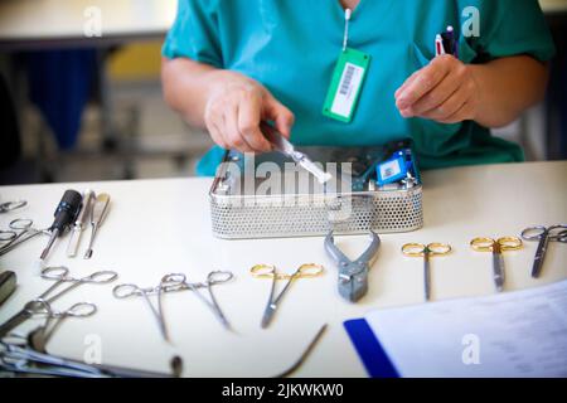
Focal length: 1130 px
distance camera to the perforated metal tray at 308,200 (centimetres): 126.4
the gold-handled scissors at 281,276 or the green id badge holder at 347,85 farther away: green id badge holder
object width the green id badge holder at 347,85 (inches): 1.6
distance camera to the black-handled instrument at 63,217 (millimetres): 1335
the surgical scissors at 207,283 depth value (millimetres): 1198
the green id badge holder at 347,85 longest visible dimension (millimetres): 94
